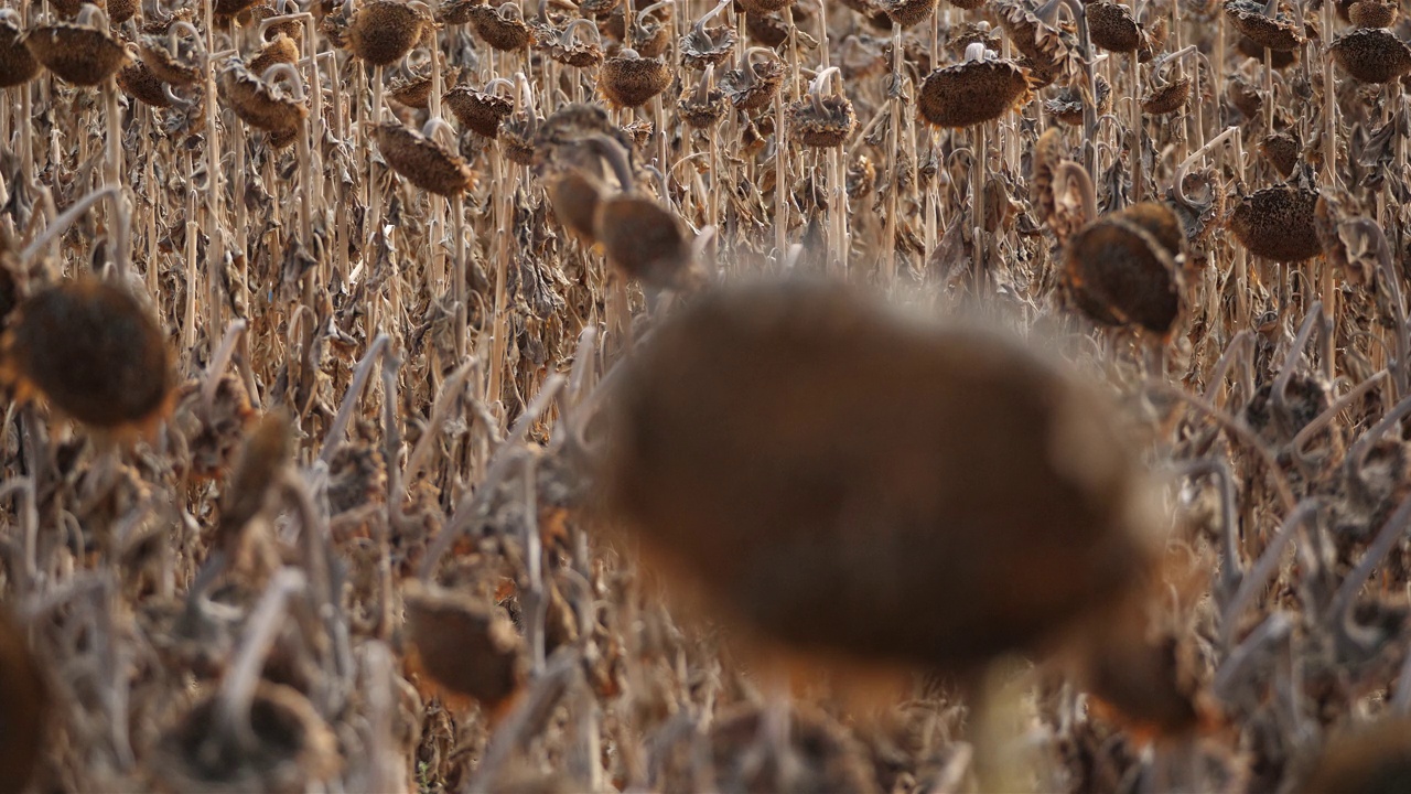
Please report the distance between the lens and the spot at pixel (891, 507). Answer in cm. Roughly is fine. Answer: 70 cm.
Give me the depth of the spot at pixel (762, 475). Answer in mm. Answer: 698 mm.
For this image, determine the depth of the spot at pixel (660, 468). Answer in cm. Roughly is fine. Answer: 71 cm.
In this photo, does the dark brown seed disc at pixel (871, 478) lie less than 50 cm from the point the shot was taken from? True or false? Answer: False.
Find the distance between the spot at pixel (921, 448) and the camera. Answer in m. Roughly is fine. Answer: 0.70 m.
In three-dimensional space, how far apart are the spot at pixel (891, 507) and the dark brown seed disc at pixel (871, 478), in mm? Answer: 11 mm.
